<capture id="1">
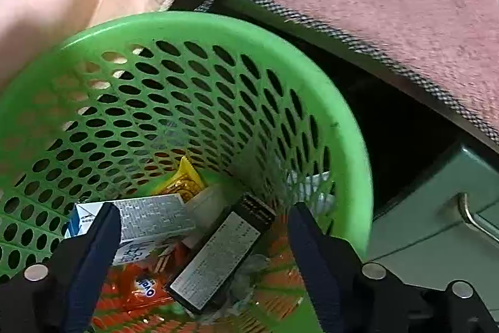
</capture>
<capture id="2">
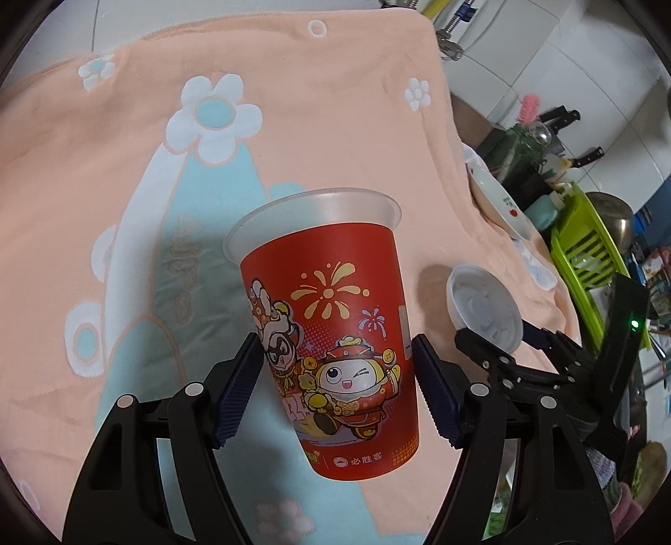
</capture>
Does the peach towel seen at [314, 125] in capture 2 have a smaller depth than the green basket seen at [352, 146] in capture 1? No
